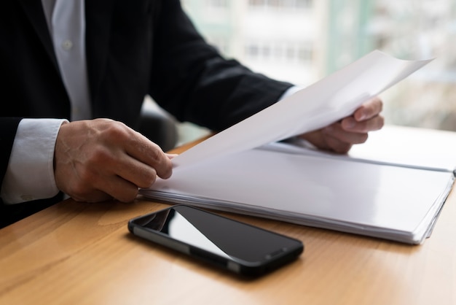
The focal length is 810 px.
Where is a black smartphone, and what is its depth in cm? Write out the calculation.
Pixel: (217, 239)
Edges: (130, 220), (299, 255)
Size in the image = sqrt((299 - 130)**2 + (255 - 220)**2) = 173 px
Real size ~ 12.5 cm
Depth = focal length * real size / size in the image = 810 * 12.5 / 173 = 58.5 cm
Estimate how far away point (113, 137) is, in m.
0.662
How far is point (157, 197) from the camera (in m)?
0.682
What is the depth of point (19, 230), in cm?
62.6
